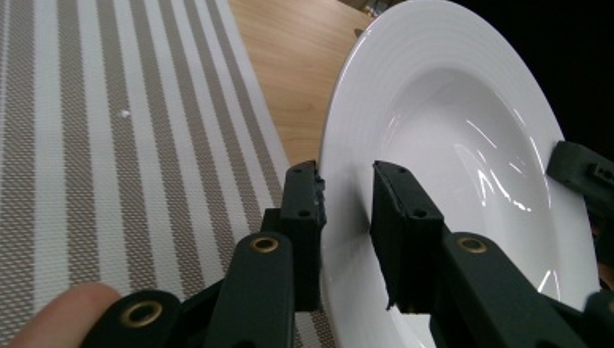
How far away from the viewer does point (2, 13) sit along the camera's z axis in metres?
0.197

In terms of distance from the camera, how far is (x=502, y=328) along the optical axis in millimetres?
50

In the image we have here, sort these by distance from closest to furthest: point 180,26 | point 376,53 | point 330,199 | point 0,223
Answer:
point 330,199, point 376,53, point 0,223, point 180,26

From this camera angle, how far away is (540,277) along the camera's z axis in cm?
18.7

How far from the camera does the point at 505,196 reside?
195 mm

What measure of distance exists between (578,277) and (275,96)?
246 millimetres

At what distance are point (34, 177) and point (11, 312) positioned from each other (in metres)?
0.060

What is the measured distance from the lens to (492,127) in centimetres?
19.1

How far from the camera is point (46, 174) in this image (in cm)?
16.4

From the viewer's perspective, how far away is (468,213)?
182 mm

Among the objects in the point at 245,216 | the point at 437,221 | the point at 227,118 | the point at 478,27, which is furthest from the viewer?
the point at 227,118

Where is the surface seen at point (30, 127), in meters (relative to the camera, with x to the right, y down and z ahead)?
(-0.136, -0.023, 0.171)

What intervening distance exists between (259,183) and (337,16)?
1.144 ft

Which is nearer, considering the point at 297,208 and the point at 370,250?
the point at 297,208

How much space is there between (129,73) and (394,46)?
17.5 centimetres

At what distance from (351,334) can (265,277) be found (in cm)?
3.9

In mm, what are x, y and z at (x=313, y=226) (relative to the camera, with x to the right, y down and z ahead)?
(1, 11, 75)

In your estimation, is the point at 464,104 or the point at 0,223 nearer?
the point at 0,223

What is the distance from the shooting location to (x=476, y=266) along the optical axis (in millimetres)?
62

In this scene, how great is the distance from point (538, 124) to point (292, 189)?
18.6cm

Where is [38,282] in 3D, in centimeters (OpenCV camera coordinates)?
(-10.8, 4.3, 14.1)

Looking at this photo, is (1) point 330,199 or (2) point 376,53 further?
(2) point 376,53

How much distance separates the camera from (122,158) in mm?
190
